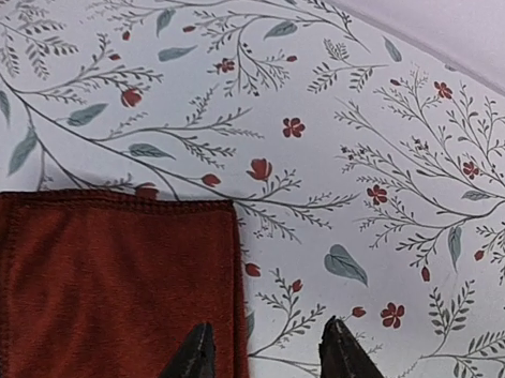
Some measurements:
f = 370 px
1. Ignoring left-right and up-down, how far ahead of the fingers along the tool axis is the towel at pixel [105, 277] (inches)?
Approximately 2.8 in.
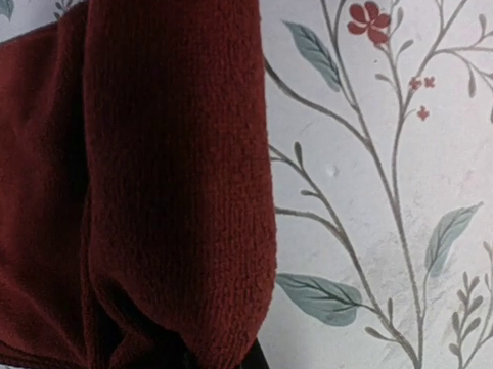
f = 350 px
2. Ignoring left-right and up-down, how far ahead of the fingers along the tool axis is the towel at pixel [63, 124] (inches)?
Approximately 1.5 in.
